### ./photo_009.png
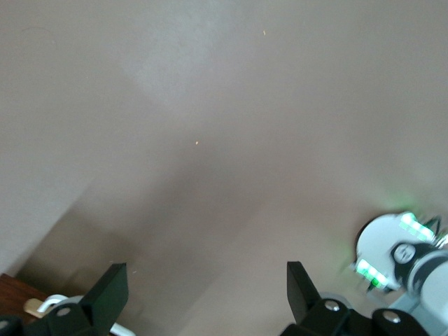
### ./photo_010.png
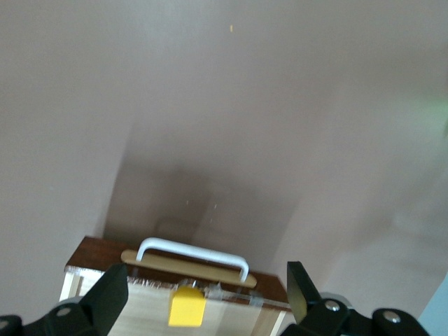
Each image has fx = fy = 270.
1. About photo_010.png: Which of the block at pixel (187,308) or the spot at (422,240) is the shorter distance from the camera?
The block at pixel (187,308)
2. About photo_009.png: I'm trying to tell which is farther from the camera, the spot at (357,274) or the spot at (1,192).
The spot at (357,274)
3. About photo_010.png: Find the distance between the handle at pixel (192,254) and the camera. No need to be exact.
About 15 in
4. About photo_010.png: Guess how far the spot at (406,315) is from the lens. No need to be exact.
About 4 in
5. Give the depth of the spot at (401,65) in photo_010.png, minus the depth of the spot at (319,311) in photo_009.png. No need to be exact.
16 in
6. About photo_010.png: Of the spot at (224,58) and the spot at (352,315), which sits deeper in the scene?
The spot at (224,58)
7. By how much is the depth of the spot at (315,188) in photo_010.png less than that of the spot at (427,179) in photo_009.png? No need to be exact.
4 in
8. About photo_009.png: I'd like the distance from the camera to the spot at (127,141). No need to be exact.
About 20 in
